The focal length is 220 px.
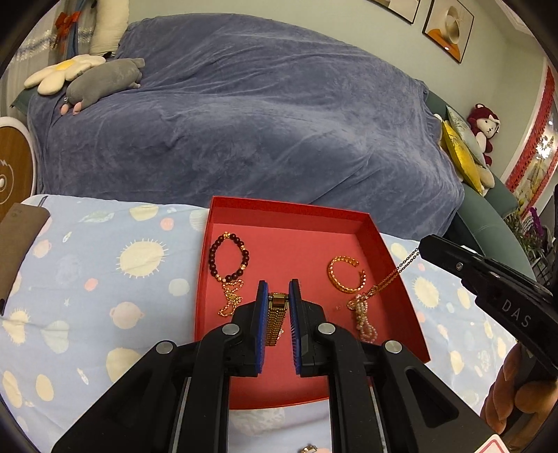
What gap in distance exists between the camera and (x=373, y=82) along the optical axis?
3.132 ft

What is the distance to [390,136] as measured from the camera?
0.91 m

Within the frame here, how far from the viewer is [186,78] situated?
30.47 inches

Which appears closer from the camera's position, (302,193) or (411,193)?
(302,193)

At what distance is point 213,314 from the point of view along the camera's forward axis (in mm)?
213

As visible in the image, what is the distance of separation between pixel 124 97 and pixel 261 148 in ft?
2.19

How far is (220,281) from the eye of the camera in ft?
0.78

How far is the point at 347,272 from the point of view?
0.969 ft

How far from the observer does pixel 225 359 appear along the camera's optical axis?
6.7 centimetres

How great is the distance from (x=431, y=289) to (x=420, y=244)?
26.5 cm

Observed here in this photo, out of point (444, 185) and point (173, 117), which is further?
point (444, 185)

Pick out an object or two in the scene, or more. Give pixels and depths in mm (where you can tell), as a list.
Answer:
- gold open bangle [345, 275]
- dark bead bracelet [228, 257]
- gold mesh watch band [275, 322]
- thin gold chain [391, 278]
- pearl charm [364, 319]: 237 mm

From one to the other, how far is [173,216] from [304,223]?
195 millimetres

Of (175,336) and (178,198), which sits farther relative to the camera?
(178,198)

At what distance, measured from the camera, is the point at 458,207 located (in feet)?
2.91

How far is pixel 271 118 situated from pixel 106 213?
1.981 feet

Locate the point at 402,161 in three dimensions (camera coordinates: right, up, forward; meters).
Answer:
(0.520, 0.309, 0.779)

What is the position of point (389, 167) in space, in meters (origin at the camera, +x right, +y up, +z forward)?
(0.432, 0.267, 0.753)
